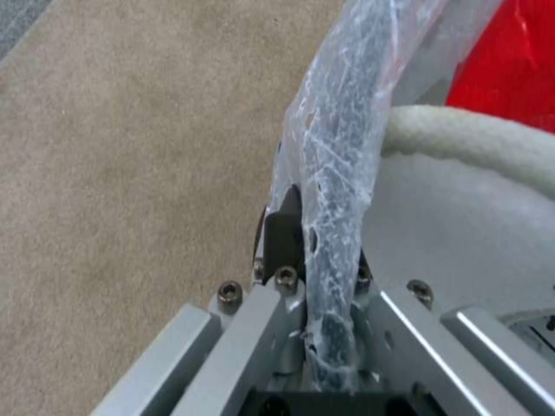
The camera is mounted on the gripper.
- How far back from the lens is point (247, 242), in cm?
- Around 42.4 cm
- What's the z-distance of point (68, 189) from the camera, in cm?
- Around 43.4 cm
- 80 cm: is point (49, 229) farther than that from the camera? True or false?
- False
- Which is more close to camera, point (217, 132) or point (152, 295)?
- Point (152, 295)
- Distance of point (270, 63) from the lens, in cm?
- Around 52.9 cm
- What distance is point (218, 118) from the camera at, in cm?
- Around 48.8 cm
